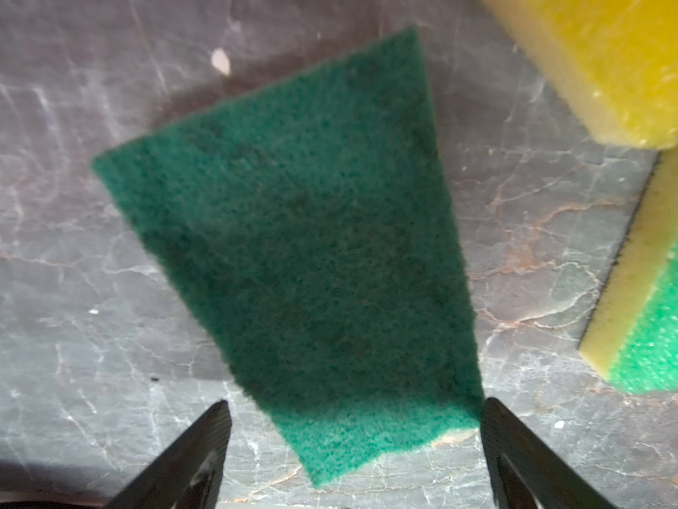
Find the depth of the dark green sponge at 304,246.
7.1cm from the camera.
Camera distance of the point at 349,275?
Somewhere near 7.4cm.
Quick check: how far is the point at 349,275 from the point at 500,160?
Roughly 5.5cm.
